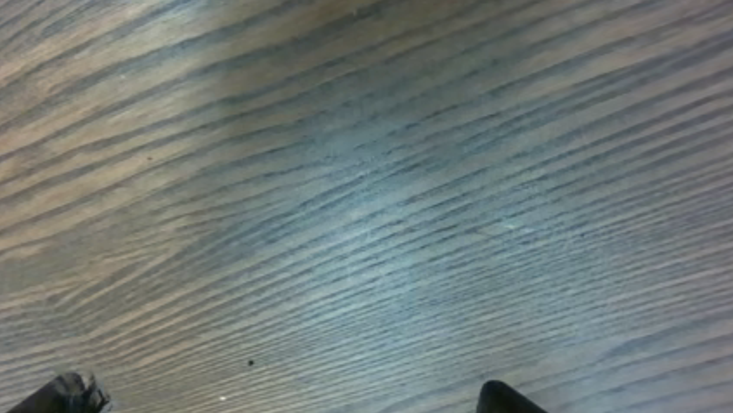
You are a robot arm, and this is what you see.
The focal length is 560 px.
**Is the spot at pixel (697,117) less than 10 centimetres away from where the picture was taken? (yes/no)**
no

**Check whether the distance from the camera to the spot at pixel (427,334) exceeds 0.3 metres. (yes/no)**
no

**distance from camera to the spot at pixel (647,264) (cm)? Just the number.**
17.7

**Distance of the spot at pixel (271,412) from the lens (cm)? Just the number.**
21.7

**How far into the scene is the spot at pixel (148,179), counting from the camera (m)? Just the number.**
0.159

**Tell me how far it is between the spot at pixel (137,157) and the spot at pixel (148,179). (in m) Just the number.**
0.008

